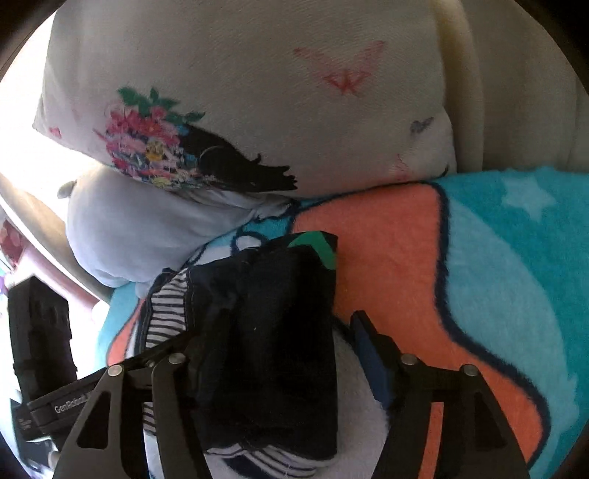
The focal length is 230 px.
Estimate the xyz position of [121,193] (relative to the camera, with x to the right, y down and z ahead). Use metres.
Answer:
(-0.194, -0.067, 0.200)

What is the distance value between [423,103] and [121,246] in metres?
0.326

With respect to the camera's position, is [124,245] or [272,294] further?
[124,245]

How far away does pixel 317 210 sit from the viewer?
198 mm

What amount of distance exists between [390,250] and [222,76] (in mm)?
143

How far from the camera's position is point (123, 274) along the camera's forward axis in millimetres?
257

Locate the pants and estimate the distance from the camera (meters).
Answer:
[280, 324], 0.107 meters

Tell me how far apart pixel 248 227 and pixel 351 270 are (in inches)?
4.95

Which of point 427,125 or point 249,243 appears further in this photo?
point 249,243

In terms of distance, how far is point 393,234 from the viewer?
15.0cm

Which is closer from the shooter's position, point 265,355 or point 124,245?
point 265,355

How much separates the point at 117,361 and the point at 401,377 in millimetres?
375

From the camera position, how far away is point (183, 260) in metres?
0.260

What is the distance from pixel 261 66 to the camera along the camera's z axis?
7.2 cm

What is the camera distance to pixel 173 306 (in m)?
0.140

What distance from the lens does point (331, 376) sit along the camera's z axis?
105 millimetres

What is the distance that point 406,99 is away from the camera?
9.4 cm

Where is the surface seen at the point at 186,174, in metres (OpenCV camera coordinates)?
(-0.076, -0.057, 0.145)
